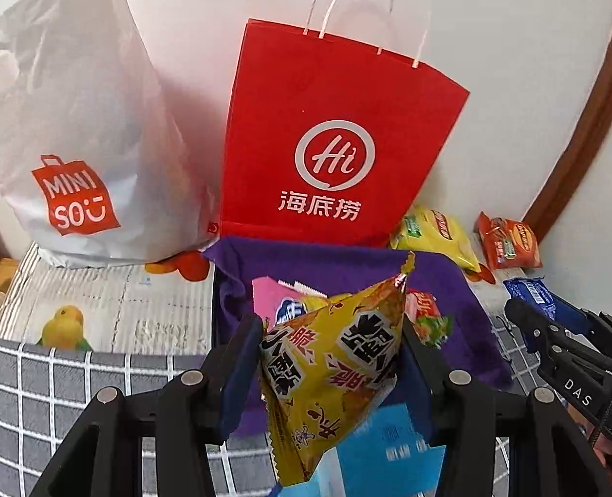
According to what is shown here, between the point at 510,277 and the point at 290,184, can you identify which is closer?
the point at 290,184

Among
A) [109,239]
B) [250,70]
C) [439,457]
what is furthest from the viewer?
[109,239]

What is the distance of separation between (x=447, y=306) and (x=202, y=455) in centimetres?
39.7

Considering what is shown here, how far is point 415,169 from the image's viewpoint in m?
0.314

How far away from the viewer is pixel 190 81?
31.8cm

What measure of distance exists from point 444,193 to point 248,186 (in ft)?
1.250

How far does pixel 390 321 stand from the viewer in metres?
0.088

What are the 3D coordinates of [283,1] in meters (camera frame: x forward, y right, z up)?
(0.268, -0.033, 0.294)

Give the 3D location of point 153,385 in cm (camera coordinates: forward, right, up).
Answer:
(22.6, -14.1, -12.4)

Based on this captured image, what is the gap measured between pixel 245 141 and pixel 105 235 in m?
0.177

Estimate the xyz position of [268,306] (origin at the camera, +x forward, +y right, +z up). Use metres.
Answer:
(0.243, -0.031, -0.048)

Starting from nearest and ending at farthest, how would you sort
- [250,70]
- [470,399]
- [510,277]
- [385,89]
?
1. [470,399]
2. [250,70]
3. [385,89]
4. [510,277]

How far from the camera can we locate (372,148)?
0.294 m

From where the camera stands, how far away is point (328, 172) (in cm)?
31.2

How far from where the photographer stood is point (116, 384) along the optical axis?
21.3 centimetres

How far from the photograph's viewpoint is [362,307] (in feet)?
0.292

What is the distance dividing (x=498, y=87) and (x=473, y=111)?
6.6 centimetres

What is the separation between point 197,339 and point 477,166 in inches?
21.15

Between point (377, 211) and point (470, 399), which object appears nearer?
point (470, 399)

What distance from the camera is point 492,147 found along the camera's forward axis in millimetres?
457

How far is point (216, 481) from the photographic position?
7.29 inches

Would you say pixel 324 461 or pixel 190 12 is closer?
pixel 324 461

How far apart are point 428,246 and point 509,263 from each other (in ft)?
0.772
